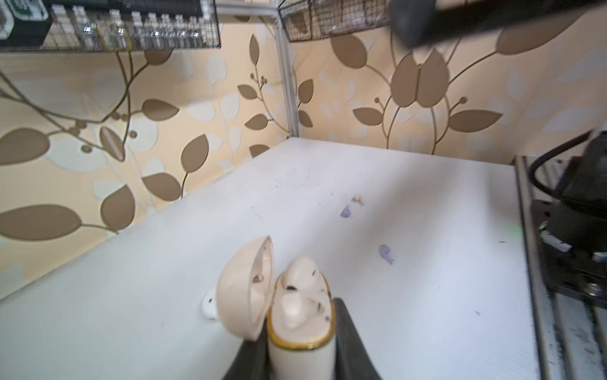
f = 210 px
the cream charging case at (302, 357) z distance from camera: 6 centimetres
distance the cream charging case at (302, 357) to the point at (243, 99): 77 centimetres
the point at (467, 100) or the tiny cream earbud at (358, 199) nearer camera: The tiny cream earbud at (358, 199)
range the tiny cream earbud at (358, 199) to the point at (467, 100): 40 centimetres
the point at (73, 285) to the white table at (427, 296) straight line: 59 centimetres
